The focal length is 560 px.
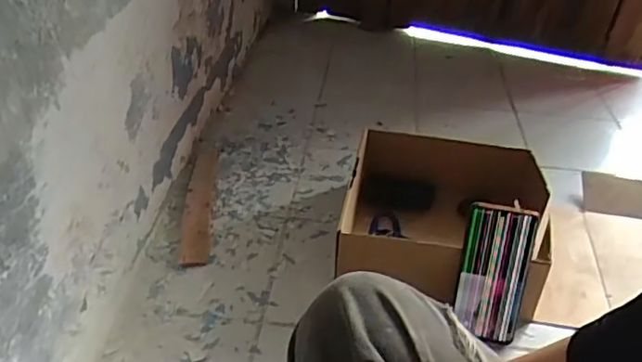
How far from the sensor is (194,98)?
97.5 centimetres

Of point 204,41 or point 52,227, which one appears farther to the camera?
point 204,41

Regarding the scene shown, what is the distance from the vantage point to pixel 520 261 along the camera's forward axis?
0.665 m

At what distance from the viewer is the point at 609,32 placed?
1.369 metres

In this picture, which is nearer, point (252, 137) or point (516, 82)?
point (252, 137)

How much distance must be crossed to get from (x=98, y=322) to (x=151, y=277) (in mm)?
122

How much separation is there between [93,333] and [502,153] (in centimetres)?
62.5

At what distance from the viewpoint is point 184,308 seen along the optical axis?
0.721 metres

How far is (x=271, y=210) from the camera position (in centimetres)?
88.0

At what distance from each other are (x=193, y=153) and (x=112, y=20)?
36.1 centimetres

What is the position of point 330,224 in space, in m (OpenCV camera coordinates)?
(0.015, 0.065, 0.856)

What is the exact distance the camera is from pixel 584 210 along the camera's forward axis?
89.1 centimetres

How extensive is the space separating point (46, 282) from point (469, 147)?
61.2 centimetres

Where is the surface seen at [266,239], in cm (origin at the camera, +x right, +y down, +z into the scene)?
(-8.0, 8.5, 83.2)

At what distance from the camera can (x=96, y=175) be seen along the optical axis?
2.130 feet

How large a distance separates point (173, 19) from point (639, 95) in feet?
3.554

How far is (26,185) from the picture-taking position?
50.8 centimetres

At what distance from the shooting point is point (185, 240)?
0.822 meters

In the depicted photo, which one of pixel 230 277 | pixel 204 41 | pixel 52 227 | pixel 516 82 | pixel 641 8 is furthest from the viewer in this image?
pixel 516 82

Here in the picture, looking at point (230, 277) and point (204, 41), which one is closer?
point (230, 277)

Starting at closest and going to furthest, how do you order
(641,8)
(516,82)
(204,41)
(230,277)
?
(230,277)
(204,41)
(641,8)
(516,82)

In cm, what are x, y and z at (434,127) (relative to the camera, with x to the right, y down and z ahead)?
(23.1, -10.9, 114.9)

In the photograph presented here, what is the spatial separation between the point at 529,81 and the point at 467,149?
2.299 feet
